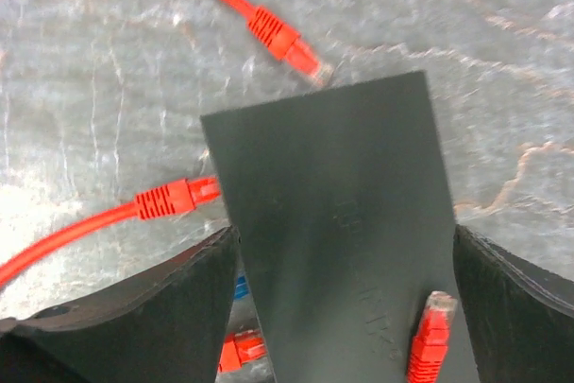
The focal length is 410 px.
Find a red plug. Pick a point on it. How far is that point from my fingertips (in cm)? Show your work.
Where the fingertips would meet: at (346, 234), depth ≈ 14.9 cm
Red plug: at (430, 341), depth ≈ 18.0 cm
Forward = object depth - fingertip depth = 18.0 - 14.9 = 3.1 cm
Right of the fingertips ≈ 3.7 cm
Down from the fingertips ≈ 5.1 cm
Total distance = √(forward² + right² + down²) = √(3.1² + 3.7² + 5.1²) = 7.0 cm
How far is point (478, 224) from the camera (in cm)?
22.7
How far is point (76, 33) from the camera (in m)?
0.164
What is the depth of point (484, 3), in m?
0.221
